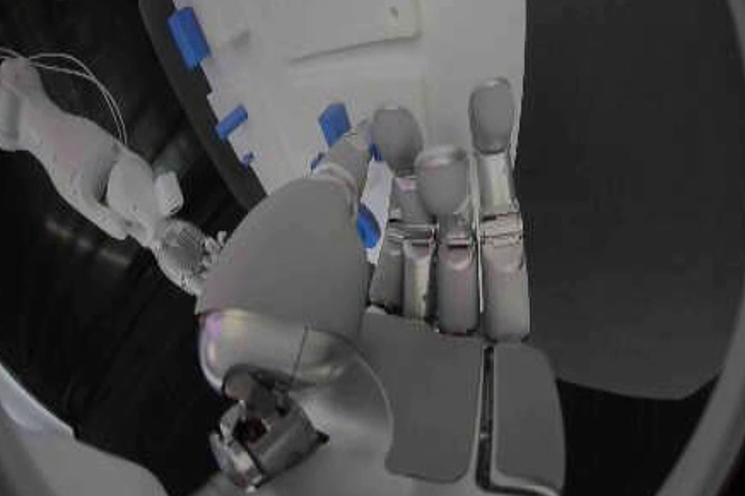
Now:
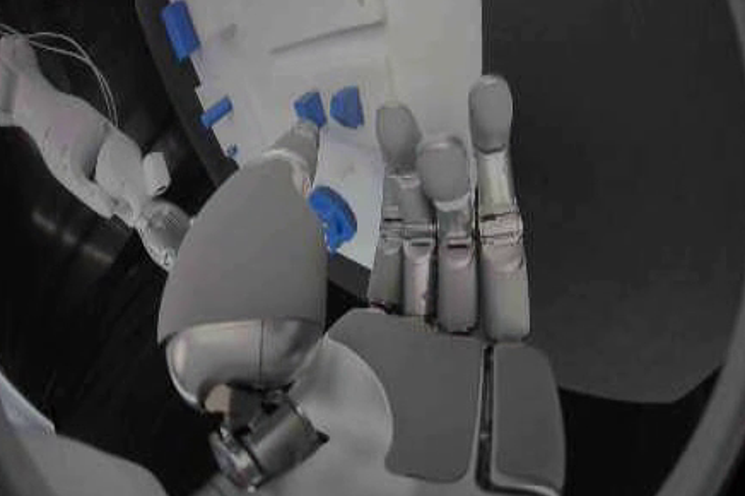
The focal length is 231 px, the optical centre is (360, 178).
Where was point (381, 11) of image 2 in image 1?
[418, 23]
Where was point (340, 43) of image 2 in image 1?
[369, 54]
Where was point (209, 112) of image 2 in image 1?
[223, 121]
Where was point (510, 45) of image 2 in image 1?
[551, 62]
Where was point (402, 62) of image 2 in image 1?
[438, 76]
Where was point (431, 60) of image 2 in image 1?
[470, 76]
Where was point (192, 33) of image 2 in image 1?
[201, 40]
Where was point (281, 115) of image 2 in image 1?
[302, 125]
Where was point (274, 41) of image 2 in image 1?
[294, 51]
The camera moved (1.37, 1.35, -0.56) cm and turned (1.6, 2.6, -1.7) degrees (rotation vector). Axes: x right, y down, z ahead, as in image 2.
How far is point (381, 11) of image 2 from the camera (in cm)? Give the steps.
Same point in image 1: (418, 23)
Lens distortion: too large to triangulate
Depth ≈ 10.9 cm
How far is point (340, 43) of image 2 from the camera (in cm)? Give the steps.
Same point in image 1: (369, 54)
Lens distortion: too large to triangulate
Depth ≈ 13.9 cm
